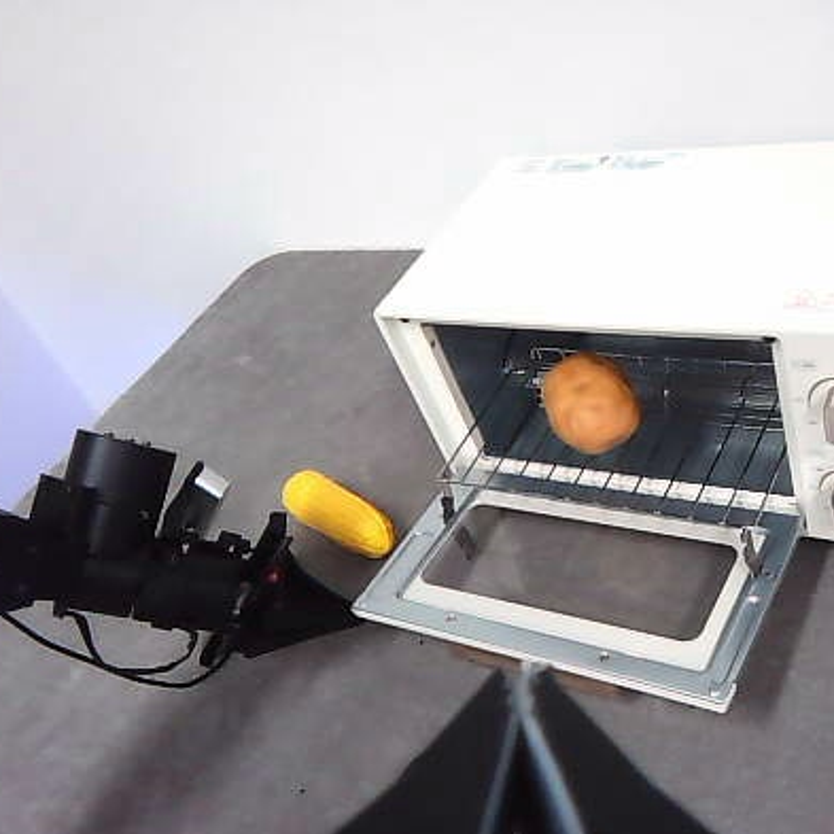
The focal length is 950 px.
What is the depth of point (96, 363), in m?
1.683
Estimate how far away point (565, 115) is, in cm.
95.1
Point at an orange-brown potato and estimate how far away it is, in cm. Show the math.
Position in the image: (588, 397)
Edges: (561, 361), (617, 444)
Apparent span = sqrt((617 - 561)**2 + (444 - 361)**2) = 100 px
Physical span ~ 7.0 cm
Depth = focal length * physical span / apparent span = 950 * 7.0 / 100 = 66.5 cm
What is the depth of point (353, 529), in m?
0.795
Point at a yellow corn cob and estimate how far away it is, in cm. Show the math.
Position in the image: (315, 499)
Edges: (326, 536), (352, 492)
Apparent span = sqrt((352 - 326)**2 + (536 - 492)**2) = 51 px
Physical span ~ 4.3 cm
Depth = focal length * physical span / apparent span = 950 * 4.3 / 51 = 80.1 cm
